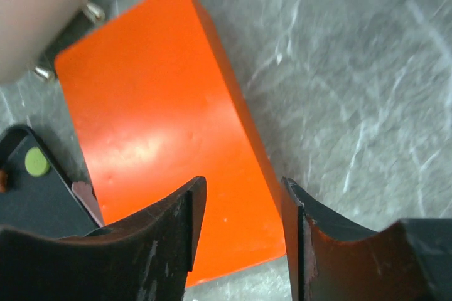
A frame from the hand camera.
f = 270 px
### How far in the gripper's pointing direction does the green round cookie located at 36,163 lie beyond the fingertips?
17.2 cm

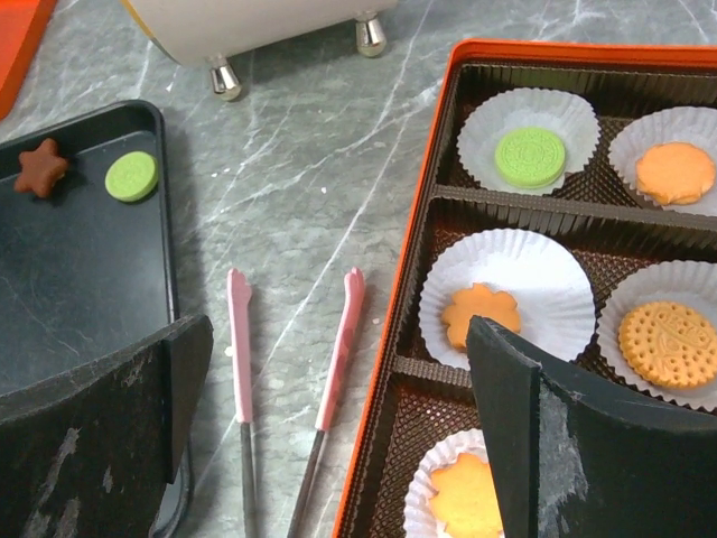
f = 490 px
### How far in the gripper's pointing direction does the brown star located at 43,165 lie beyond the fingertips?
23.6 cm

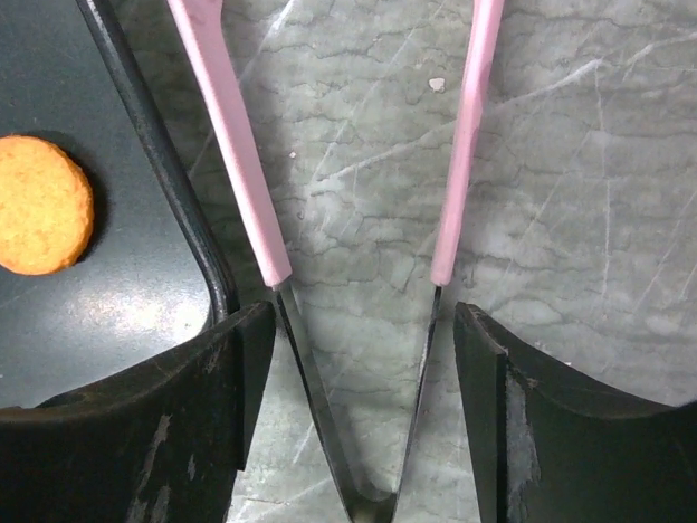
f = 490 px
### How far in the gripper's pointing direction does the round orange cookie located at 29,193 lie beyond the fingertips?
2.7 cm

